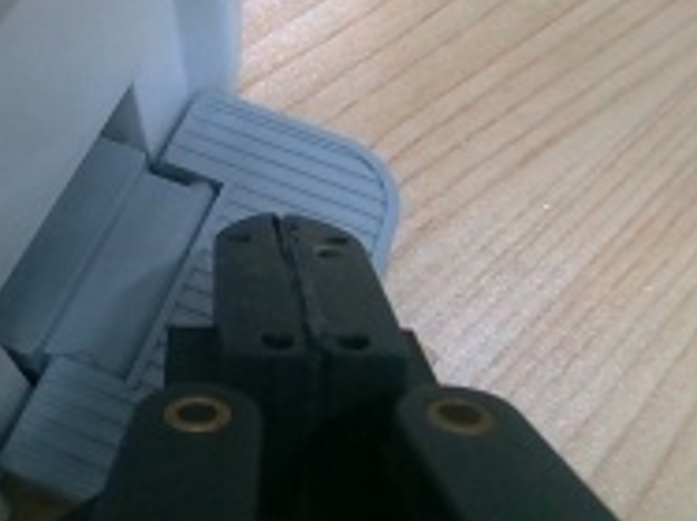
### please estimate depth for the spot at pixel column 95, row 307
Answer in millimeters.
It's 112 mm away.

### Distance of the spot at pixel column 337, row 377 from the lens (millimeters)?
Approximately 78 mm.

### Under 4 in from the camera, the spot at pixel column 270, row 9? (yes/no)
no

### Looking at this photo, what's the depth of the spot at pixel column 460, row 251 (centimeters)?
The depth is 13.7 cm.

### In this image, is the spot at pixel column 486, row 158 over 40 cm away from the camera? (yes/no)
no

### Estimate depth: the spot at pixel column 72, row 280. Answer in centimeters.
Estimated at 11.2 cm.

